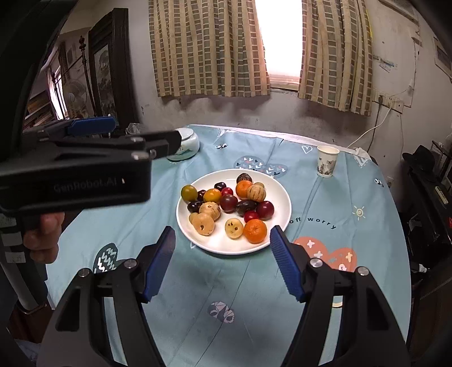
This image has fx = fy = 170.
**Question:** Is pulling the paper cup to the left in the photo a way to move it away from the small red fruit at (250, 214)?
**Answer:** No.

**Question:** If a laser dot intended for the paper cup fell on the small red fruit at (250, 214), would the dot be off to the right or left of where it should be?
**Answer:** Left.

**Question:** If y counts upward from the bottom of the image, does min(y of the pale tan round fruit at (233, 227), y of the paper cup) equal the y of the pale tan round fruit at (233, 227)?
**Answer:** Yes.

